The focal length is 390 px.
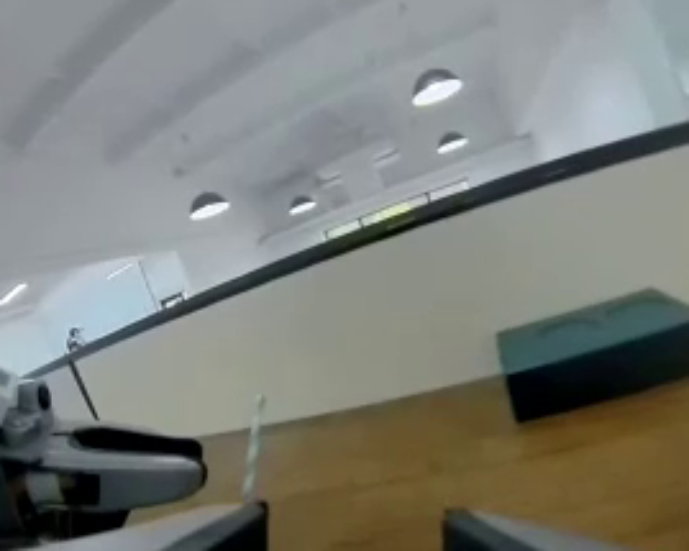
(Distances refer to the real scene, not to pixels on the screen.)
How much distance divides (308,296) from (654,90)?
3269 mm

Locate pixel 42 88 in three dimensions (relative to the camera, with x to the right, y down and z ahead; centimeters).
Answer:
(-305.2, -197.0, 322.1)

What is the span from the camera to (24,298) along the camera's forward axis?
5.724m

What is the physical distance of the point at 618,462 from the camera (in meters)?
0.276

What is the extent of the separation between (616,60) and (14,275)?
6.853 metres

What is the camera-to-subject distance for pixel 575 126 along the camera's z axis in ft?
12.205

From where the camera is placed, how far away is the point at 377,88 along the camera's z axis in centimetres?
514.5

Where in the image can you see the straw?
(257, 431)

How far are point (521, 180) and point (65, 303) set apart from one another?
7.757m

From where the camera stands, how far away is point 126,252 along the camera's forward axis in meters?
5.534

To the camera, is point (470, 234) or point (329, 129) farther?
point (329, 129)

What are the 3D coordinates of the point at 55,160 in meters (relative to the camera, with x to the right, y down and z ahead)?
(-3.765, -1.582, 4.357)

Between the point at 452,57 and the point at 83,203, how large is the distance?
17.638 ft

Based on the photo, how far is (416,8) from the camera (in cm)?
391.8

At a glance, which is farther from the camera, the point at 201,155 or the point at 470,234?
the point at 201,155

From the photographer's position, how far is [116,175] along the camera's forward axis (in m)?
5.105

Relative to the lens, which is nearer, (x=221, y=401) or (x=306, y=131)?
(x=221, y=401)

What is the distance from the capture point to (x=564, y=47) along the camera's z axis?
3.163 metres
